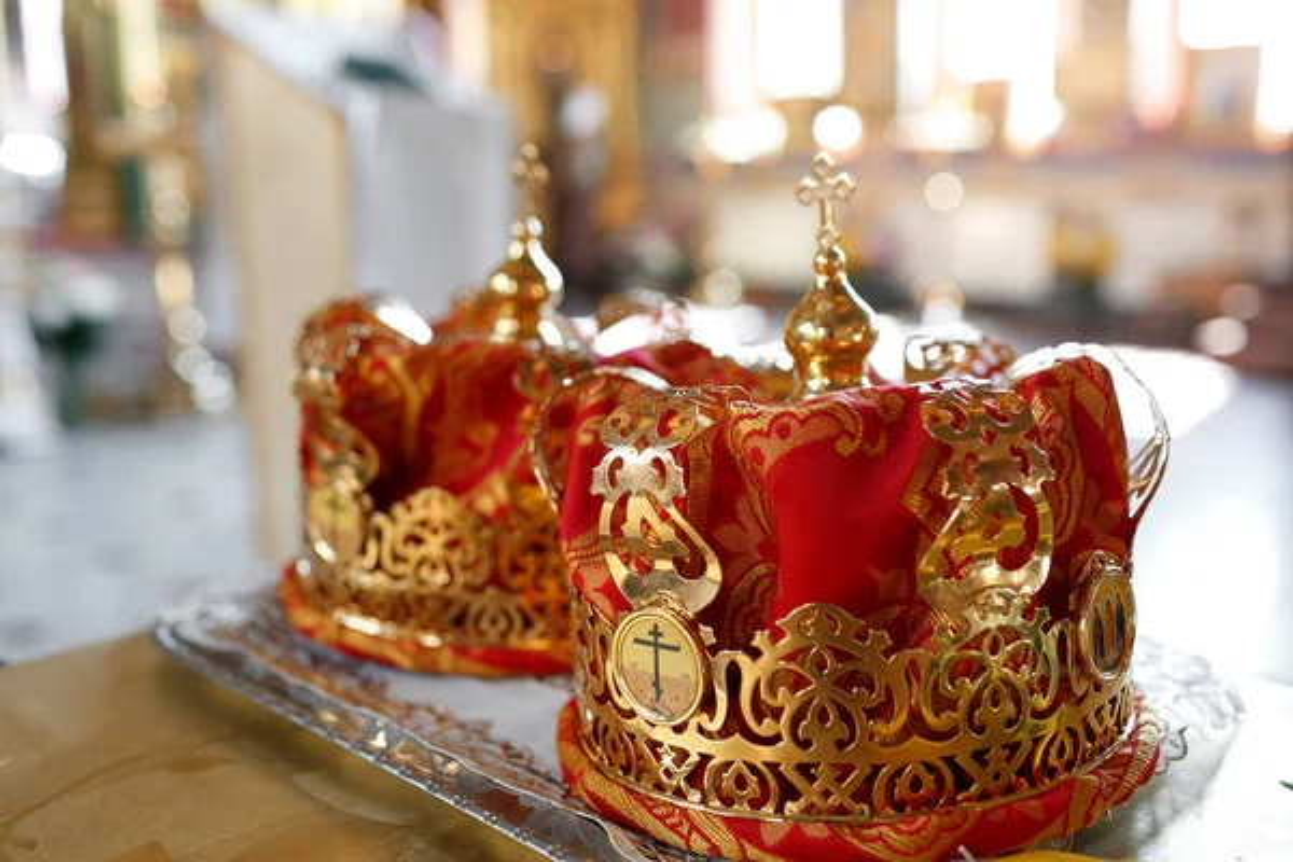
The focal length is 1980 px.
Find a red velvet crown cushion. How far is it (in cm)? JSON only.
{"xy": [858, 501], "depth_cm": 68.4}
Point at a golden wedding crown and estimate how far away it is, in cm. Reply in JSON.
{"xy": [854, 582], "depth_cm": 68.4}
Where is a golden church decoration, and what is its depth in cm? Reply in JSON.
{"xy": [473, 460], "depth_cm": 90.1}
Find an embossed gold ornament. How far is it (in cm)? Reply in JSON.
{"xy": [850, 669], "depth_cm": 68.4}
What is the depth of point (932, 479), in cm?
68.3
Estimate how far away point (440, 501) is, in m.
0.889
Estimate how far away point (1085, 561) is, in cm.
73.4
